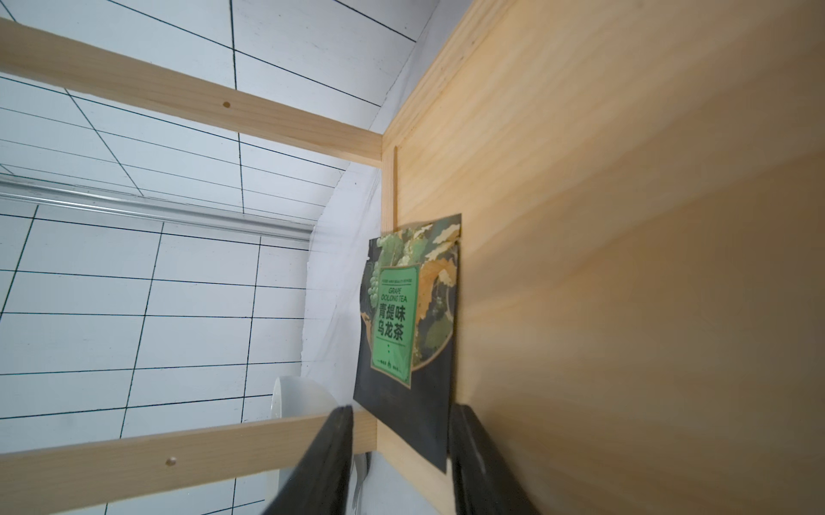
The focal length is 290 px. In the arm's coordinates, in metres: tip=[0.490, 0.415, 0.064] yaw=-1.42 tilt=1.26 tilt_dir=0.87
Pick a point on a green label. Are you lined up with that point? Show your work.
Green label: at (393, 326)
Spot straight below the gripper: (446, 418)
Gap right in the image ≈ -0.035 m
Gap up in the image ≈ 0.033 m
Image right, in the arm's axes = (cos(yaw), sin(yaw)) = (cos(-1.42), sin(-1.42)) = (0.150, -0.989)
Image up, in the arm's axes = (-sin(yaw), cos(yaw)) = (0.989, 0.150)
Move = gap right × image right + gap up × image up = -0.035 × (0.150, -0.989) + 0.033 × (0.989, 0.150) = (0.027, 0.040) m
Target = tip + move = (0.490, 0.415) + (0.027, 0.040) = (0.517, 0.455) m
Length of the move = √(0.027² + 0.040²) = 0.048 m
Lined up (within 0.02 m)? 0.048 ≥ 0.02, so no
